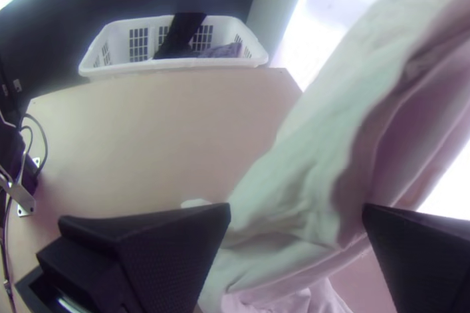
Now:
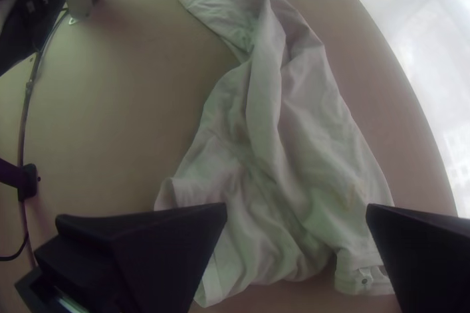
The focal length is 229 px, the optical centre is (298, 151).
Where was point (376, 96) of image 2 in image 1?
[359, 288]
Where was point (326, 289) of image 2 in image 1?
out of view
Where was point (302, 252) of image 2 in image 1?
out of view
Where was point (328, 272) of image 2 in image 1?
out of view
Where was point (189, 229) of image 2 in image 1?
on the gripper
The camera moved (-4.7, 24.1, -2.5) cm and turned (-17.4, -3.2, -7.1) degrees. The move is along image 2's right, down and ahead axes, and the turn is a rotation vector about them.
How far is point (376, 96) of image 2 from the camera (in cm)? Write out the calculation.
Match in image 1: (359, 288)
Lens distortion: too large to triangulate
Depth by eye ~ 40.4 cm
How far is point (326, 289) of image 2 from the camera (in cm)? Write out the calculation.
Match in image 1: out of view, so can't triangulate
Depth by eye ~ 25.8 cm
